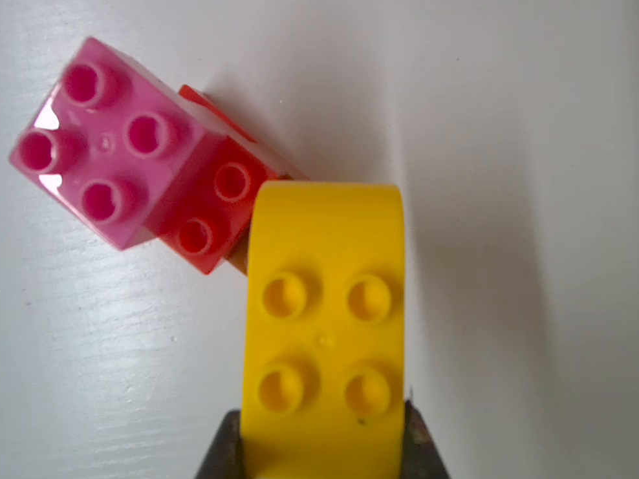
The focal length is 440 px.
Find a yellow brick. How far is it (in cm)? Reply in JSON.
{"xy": [326, 318], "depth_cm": 8.7}
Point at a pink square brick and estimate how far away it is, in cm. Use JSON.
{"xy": [110, 148], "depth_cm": 10.5}
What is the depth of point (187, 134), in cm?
10.5
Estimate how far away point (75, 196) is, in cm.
10.4
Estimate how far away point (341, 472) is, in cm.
8.4
